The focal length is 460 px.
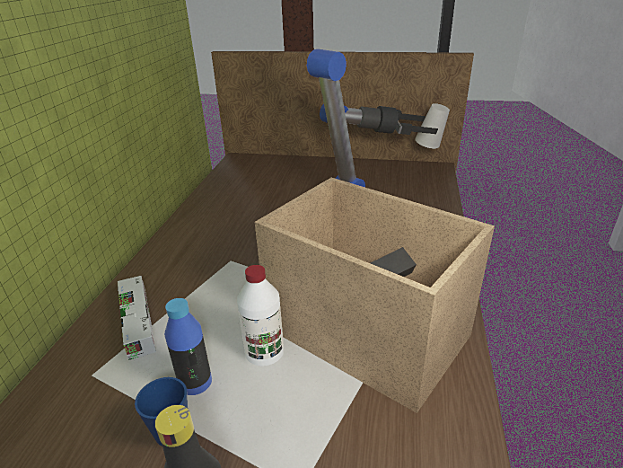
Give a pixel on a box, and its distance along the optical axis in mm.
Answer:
[136,318], 797 mm

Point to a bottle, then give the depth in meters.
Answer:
(260, 318), 0.690 meters

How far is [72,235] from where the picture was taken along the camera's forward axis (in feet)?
3.090

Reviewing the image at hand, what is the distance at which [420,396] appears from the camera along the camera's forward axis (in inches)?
25.34

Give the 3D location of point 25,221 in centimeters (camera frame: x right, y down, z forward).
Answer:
(-51.1, -2.2, 82.0)

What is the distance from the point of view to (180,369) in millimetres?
669

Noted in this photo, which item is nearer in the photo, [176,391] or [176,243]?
[176,391]

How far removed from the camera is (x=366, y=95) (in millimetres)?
1376

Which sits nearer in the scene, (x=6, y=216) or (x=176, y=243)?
(x=6, y=216)

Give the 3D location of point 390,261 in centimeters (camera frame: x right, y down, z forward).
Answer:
(12.9, 4.5, 73.8)

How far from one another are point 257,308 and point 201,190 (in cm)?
71.1

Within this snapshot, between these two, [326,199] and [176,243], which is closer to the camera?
[326,199]

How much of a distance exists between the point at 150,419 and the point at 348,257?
0.330m

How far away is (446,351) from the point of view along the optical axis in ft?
2.242

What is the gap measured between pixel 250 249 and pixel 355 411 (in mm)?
487

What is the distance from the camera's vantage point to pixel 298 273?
27.23 inches

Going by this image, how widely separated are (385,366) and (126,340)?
0.424 meters

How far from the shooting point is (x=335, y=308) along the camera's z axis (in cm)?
67.2

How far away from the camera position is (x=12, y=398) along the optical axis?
0.704m
